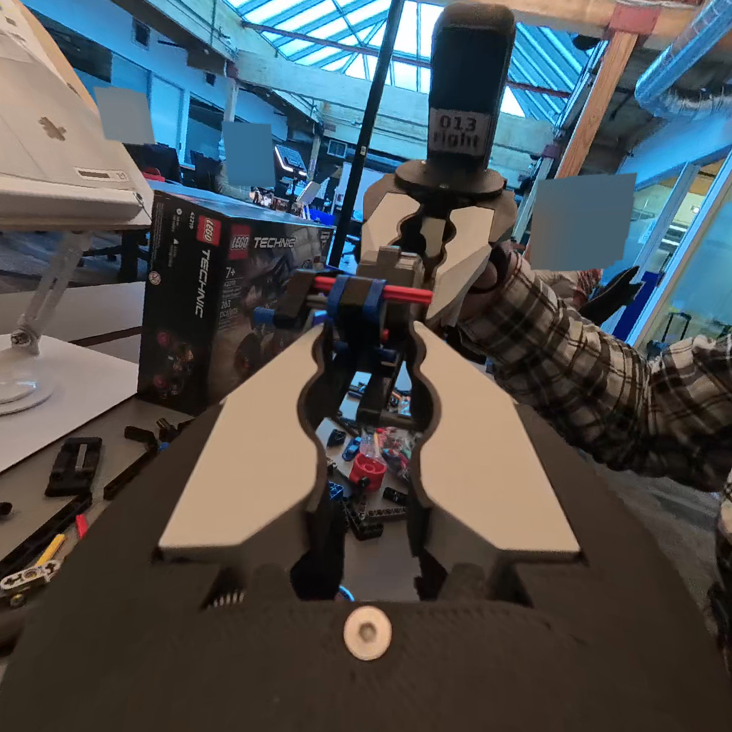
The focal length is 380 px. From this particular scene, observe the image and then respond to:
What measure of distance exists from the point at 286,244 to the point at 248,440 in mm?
367

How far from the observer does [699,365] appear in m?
0.336

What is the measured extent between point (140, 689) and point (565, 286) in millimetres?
1753

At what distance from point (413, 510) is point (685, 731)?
0.044 metres

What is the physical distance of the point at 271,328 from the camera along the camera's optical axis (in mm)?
452

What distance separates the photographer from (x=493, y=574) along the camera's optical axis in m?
0.063

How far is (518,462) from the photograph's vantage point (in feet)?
0.254

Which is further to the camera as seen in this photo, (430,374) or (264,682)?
(430,374)

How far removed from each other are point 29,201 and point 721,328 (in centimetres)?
457.1

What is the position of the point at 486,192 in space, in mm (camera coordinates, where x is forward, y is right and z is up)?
(239, 76, 108)

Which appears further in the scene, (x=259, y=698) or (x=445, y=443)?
(x=445, y=443)

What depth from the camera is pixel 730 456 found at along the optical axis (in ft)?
1.055

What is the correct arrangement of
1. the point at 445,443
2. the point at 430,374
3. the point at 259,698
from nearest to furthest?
1. the point at 259,698
2. the point at 445,443
3. the point at 430,374

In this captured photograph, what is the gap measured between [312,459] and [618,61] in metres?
4.653

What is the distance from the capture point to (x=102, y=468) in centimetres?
28.6

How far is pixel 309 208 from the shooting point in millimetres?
3982

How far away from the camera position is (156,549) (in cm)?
6.3

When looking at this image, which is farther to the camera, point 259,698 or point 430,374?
point 430,374

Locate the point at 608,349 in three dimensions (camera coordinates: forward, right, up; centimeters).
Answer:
(35.1, 22.3, 1.5)

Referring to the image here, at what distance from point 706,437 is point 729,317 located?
11.522 ft

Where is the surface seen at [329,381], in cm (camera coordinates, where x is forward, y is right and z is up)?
(13.2, -1.2, -0.5)

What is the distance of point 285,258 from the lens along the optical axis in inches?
16.67

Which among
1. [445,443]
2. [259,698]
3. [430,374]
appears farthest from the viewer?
[430,374]
